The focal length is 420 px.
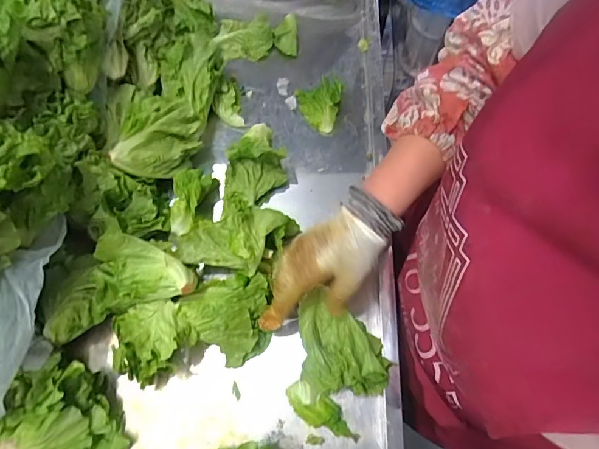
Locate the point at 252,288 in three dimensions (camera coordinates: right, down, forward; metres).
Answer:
(-0.053, 0.072, 0.472)

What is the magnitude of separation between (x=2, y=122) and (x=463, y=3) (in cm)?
65.5

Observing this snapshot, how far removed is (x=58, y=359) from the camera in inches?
17.17

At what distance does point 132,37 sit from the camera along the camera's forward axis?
0.56m

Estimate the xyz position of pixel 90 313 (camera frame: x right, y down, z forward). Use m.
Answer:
(-0.226, 0.096, 0.453)

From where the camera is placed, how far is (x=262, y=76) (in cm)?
61.9

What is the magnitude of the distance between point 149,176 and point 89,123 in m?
0.09

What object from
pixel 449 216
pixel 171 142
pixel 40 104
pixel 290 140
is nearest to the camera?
pixel 449 216

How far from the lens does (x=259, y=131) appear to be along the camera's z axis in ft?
1.87

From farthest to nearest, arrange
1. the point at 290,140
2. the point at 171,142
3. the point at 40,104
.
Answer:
the point at 290,140 → the point at 171,142 → the point at 40,104

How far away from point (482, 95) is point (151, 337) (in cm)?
40.4

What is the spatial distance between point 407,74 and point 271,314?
2.036 ft

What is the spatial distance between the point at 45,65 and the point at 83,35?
5.5 cm

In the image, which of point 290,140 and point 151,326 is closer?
point 151,326

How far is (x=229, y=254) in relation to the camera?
483mm

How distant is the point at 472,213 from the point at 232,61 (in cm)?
48.2

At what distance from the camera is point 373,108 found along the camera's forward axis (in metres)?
0.60

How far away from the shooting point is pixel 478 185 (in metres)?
0.26

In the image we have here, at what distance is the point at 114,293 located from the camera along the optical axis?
0.46 m

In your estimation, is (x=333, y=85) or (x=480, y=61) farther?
(x=333, y=85)

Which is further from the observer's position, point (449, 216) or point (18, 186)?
point (18, 186)

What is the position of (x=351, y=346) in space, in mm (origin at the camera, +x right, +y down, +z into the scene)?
(56, 132, 451)

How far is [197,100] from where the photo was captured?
56.0 cm
